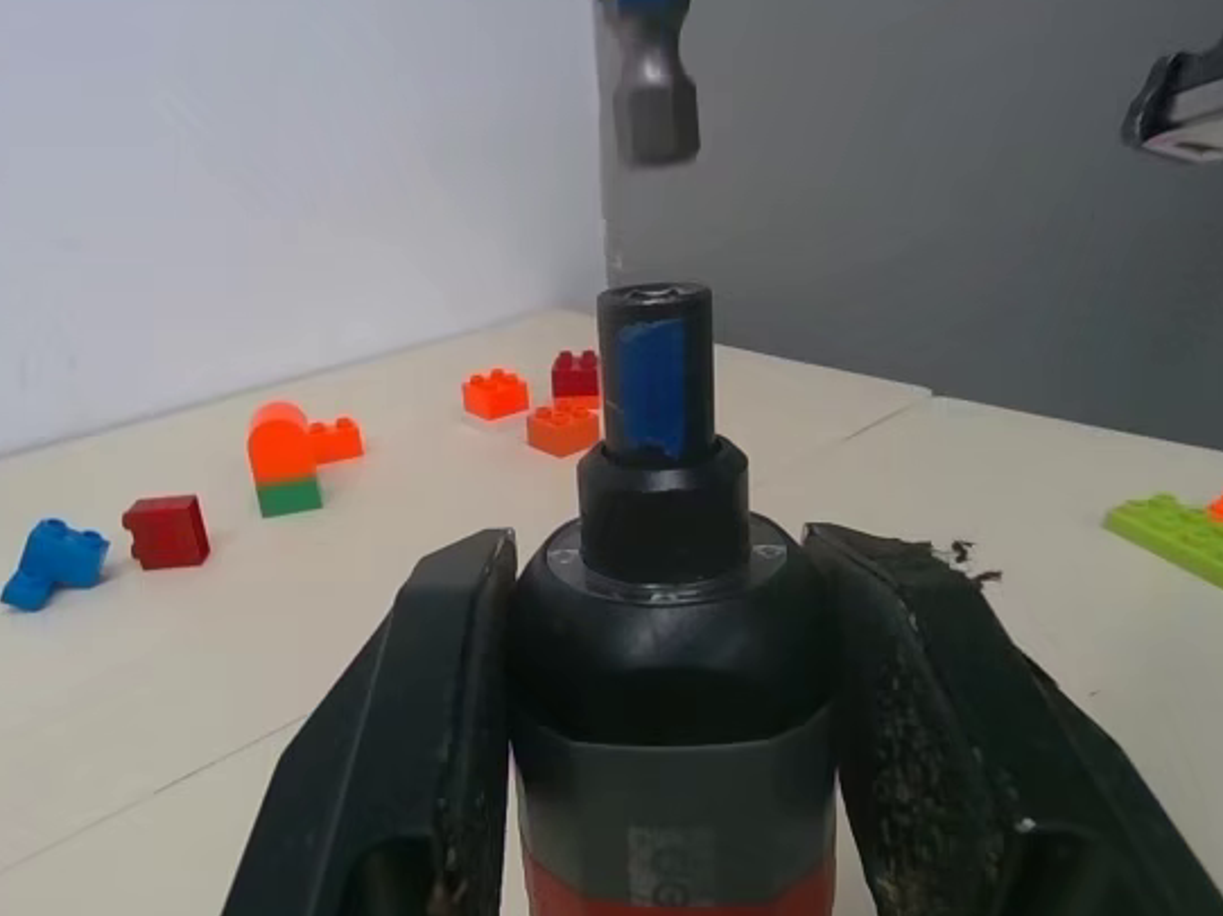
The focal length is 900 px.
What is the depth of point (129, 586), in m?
0.408
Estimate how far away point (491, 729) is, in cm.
7.4
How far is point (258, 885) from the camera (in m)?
0.059
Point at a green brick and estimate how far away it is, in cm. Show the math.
Location: (295, 496)
Edges: (258, 502), (320, 491)
Span in the image = √((320 − 258)² + (502 − 491)²) = 63 px
Physical span ≈ 3.2 cm
Distance from the camera = focal length × physical span / span in the image = 900 × 3.2 / 63 = 45.7 cm
